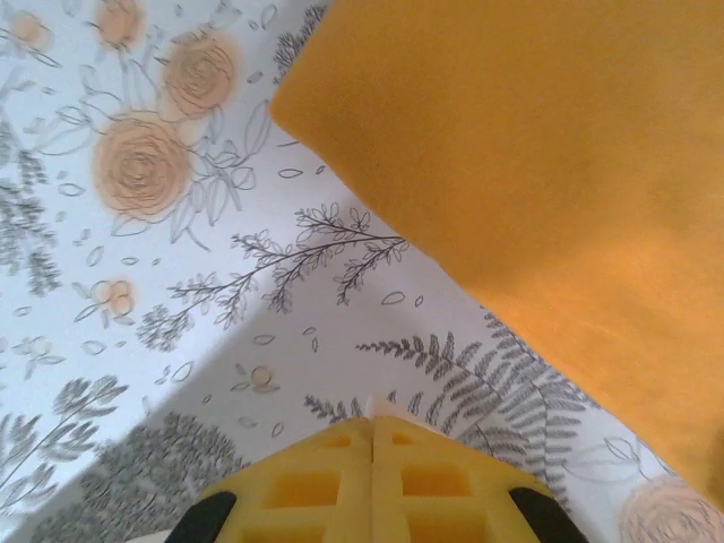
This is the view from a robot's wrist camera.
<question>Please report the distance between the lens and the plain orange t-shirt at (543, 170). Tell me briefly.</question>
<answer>Roughly 108 mm.</answer>
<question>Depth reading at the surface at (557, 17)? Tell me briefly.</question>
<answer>It's 99 mm away.</answer>
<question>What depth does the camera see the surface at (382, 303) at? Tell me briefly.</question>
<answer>Approximately 161 mm.</answer>
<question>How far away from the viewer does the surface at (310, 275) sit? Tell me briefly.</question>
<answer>Around 164 mm.</answer>
